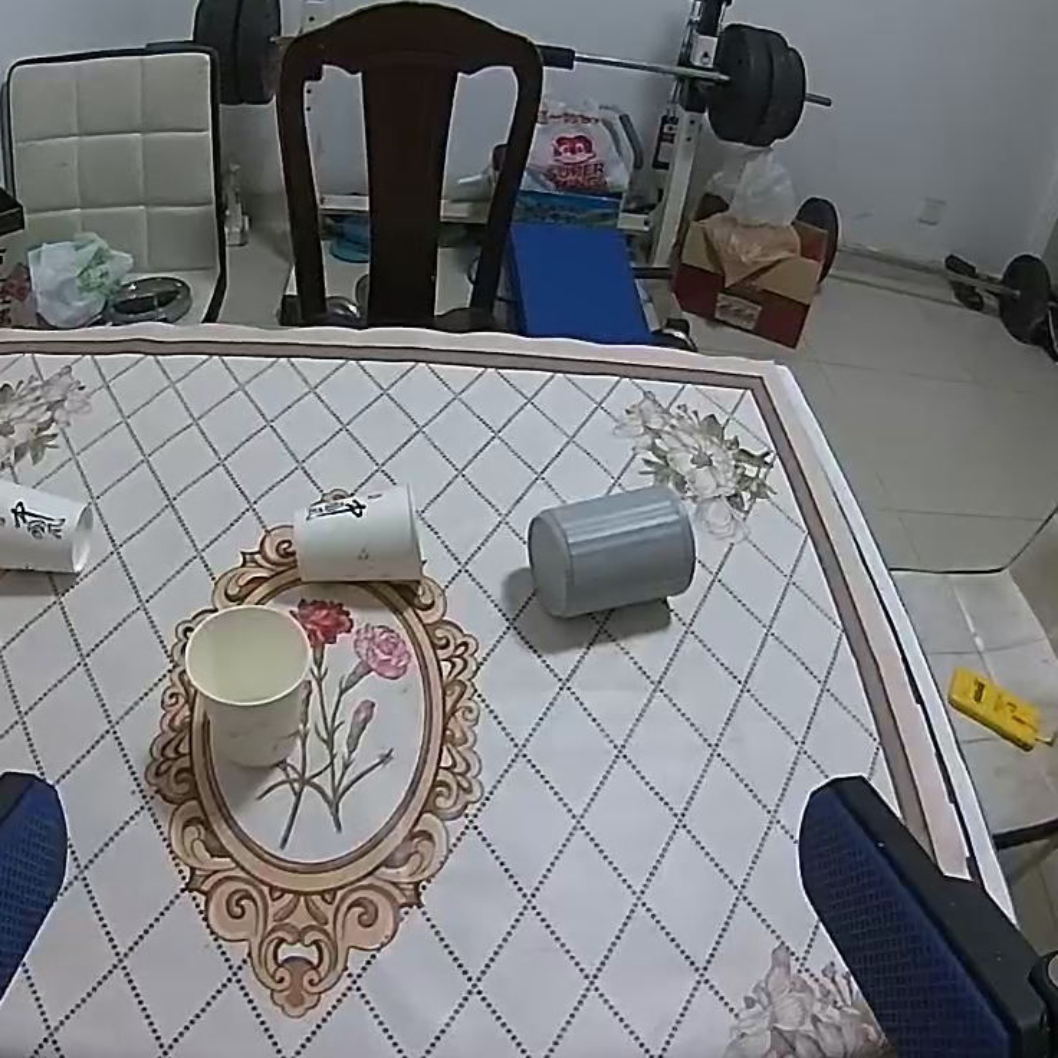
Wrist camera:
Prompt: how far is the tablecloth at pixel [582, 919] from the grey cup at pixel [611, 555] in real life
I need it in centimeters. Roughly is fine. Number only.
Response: 25

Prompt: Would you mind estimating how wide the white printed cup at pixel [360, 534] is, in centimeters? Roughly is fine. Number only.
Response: 9

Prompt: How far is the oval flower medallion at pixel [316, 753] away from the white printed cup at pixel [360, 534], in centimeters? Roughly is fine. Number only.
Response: 16

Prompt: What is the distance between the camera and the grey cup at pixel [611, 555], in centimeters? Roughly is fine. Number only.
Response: 60

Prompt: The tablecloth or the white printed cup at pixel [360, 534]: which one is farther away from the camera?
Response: white printed cup

